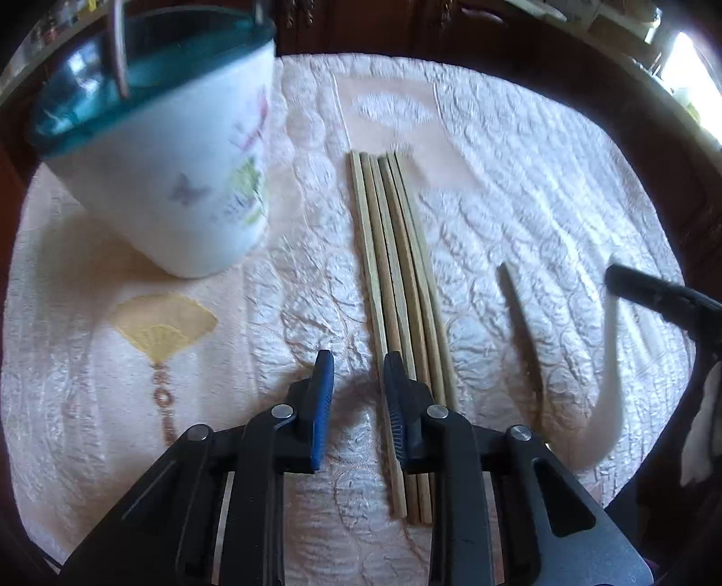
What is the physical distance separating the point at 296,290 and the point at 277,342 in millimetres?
30

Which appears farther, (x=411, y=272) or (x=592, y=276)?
(x=592, y=276)

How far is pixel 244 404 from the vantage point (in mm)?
118

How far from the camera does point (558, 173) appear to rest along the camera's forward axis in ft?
0.77

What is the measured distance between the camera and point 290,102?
18.9cm

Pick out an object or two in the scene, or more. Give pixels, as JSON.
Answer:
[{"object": "blurred white curve", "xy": [609, 383]}]

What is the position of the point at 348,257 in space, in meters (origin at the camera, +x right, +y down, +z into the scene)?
(-0.005, -0.021, 0.158)

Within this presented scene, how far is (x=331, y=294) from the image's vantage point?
14.7 cm

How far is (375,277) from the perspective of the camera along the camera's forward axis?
0.15 m

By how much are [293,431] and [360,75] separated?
0.27 meters

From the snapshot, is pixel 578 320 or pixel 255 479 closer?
pixel 255 479

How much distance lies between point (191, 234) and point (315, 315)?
7.3 cm

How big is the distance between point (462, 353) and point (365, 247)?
0.08 meters

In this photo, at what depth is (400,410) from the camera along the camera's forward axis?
8.3 cm

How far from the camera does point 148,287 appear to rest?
0.13 metres

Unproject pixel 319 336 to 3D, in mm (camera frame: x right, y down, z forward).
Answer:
(-19, 21, 137)

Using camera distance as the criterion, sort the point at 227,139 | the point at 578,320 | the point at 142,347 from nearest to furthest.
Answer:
the point at 227,139 < the point at 142,347 < the point at 578,320

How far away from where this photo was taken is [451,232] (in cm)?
17.6
